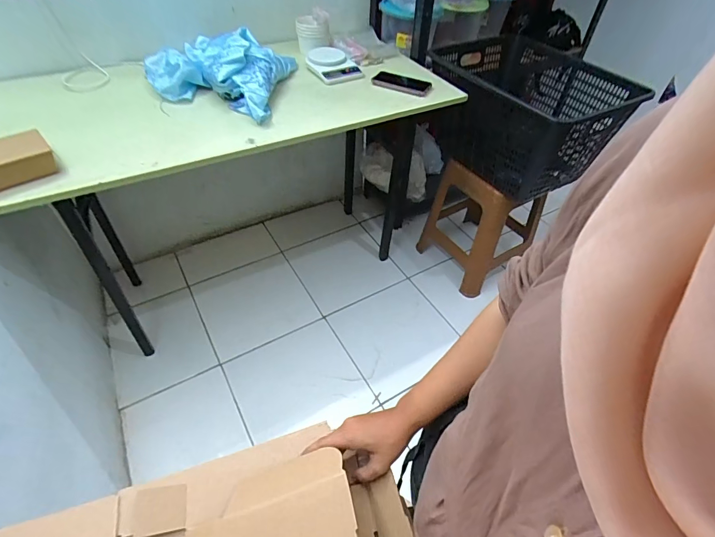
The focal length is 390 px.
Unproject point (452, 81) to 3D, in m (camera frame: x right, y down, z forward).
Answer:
(0.295, -0.580, 1.199)

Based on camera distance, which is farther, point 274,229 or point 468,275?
point 274,229

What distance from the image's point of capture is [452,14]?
52.78 inches

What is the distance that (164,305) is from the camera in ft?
5.096

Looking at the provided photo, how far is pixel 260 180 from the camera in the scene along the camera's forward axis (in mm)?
1708

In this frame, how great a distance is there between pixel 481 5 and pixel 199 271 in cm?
156.6

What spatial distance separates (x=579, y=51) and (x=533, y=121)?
920 mm

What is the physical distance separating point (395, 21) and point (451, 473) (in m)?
1.442

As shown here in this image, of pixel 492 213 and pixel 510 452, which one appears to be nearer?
pixel 510 452

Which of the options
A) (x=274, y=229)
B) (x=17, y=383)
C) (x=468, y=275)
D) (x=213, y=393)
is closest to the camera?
(x=17, y=383)

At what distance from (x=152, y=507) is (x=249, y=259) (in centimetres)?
134.1

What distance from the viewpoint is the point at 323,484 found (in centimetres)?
39.7

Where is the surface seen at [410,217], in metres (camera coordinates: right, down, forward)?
(0.268, -0.258, 1.944)

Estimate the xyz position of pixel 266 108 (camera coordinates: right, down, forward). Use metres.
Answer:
(-0.232, -0.411, 1.000)

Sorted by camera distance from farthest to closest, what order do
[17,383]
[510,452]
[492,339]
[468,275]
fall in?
[468,275], [17,383], [492,339], [510,452]

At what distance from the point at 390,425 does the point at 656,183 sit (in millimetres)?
395

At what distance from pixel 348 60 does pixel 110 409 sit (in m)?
1.323

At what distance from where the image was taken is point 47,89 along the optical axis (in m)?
1.055

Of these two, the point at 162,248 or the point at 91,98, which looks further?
the point at 162,248

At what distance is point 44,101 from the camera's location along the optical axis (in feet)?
3.435

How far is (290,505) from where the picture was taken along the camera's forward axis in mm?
397

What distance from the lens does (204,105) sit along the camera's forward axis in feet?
3.354

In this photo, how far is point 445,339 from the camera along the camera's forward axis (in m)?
1.514
